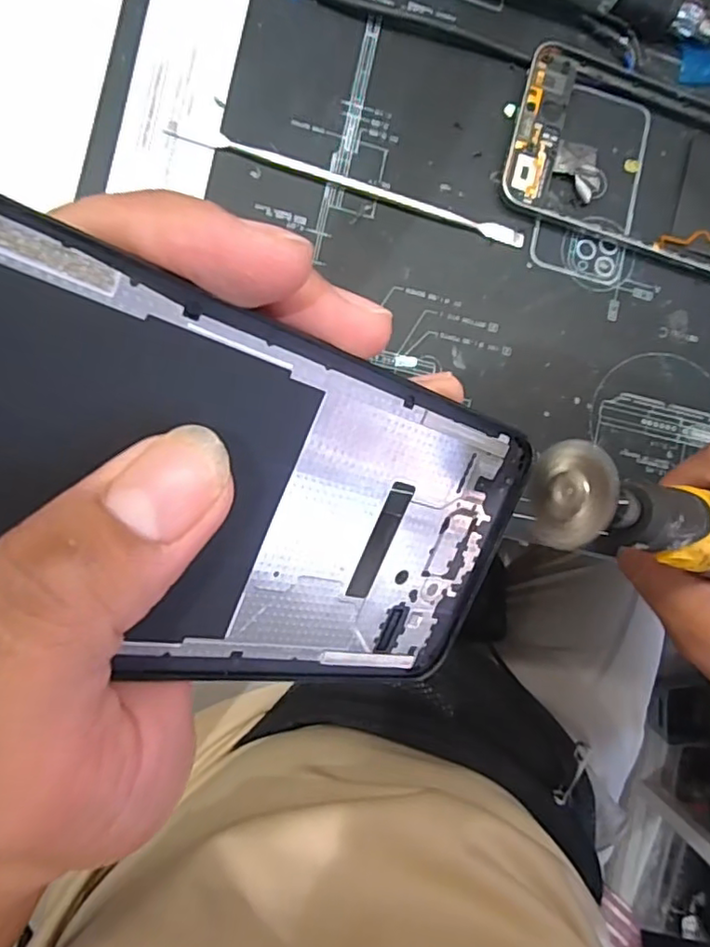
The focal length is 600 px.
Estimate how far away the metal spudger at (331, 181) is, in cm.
26.7
